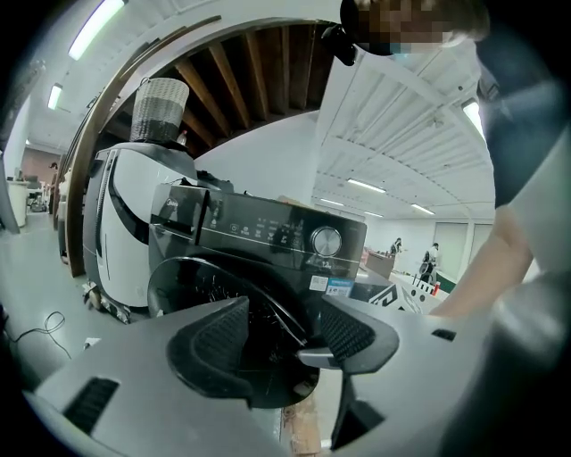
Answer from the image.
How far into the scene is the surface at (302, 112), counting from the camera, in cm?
The surface at (302, 112) sits about 153.6 centimetres away.

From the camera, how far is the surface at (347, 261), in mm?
About 286 millimetres from the camera.

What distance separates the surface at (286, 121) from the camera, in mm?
Its depth is about 1570 millimetres.

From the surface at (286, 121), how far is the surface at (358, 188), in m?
Best guess: 3.725 metres.

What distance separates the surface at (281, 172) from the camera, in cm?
About 170.6 centimetres from the camera.

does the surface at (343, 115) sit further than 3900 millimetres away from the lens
No.

